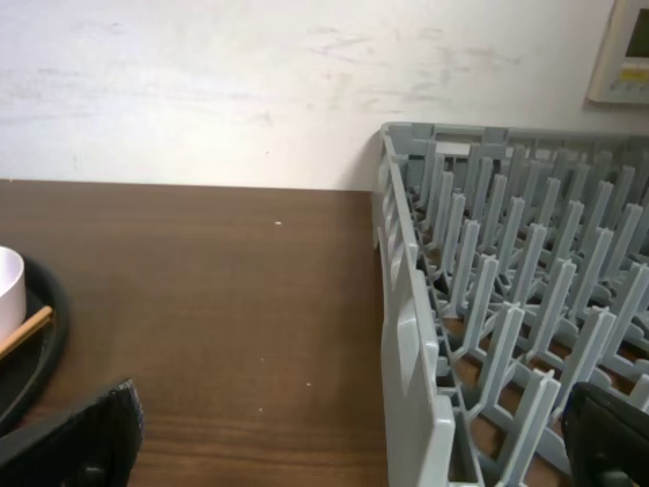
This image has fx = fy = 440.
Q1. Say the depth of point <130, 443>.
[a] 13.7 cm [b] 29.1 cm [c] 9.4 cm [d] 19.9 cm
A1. c

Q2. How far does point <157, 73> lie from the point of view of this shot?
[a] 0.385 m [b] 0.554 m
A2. b

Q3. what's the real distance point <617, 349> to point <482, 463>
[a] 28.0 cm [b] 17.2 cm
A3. b

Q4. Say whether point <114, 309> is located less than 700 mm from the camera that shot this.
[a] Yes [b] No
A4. a

